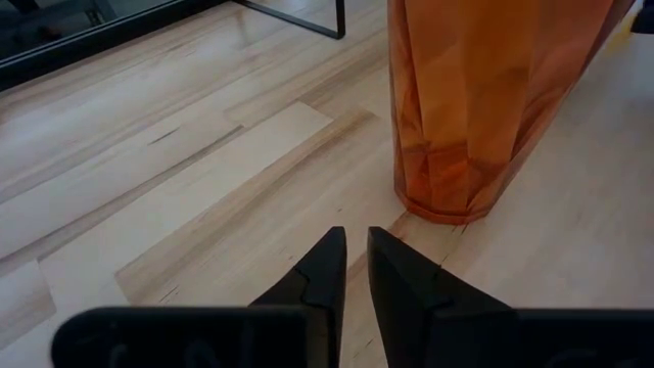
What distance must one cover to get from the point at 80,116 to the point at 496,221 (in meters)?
0.334

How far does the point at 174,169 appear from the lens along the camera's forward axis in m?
0.233

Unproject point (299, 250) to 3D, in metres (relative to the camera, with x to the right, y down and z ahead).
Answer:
(-0.016, 0.035, 0.183)

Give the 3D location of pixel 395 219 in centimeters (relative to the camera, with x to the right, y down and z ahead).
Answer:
(3.9, 1.9, 19.3)

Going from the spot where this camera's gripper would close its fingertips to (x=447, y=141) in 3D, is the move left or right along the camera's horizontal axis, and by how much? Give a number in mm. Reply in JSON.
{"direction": "right", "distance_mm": 40}

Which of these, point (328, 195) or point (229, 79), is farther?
point (229, 79)

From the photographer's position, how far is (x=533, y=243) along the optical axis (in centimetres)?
17.6

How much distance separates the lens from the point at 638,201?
0.188 m

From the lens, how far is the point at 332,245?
3.45 inches

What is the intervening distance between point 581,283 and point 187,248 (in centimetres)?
20.7

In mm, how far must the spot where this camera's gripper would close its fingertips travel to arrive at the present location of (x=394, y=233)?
82

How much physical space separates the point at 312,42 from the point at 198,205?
0.715ft

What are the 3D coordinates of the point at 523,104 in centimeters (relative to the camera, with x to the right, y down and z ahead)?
(7.0, -3.0, 11.8)

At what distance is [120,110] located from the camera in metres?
0.284

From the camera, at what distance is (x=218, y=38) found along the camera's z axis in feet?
1.183

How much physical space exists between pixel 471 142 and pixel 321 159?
0.370 feet

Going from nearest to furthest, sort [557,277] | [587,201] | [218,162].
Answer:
1. [557,277]
2. [587,201]
3. [218,162]

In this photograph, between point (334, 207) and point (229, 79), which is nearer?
point (334, 207)

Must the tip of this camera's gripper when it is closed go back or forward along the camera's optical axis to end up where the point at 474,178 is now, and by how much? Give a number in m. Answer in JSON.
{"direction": "forward", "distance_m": 0.044}

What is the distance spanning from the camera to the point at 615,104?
9.65 inches

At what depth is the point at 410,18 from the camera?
0.369 ft

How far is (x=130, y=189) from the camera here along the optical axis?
222mm

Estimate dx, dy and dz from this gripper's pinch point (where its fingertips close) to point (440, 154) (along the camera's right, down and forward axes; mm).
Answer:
(40, -33, 38)

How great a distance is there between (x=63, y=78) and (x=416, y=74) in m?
0.364

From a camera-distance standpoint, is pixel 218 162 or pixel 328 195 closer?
pixel 328 195

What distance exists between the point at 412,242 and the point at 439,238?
0.051 ft

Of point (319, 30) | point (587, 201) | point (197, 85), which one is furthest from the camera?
point (319, 30)
